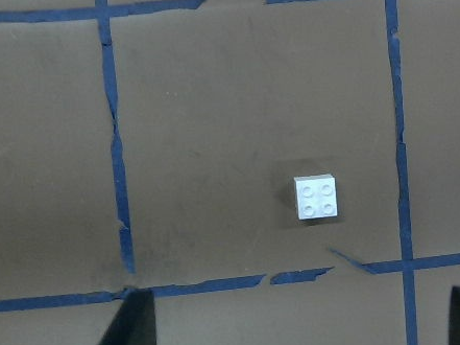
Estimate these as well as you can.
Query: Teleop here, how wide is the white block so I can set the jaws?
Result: 31 millimeters
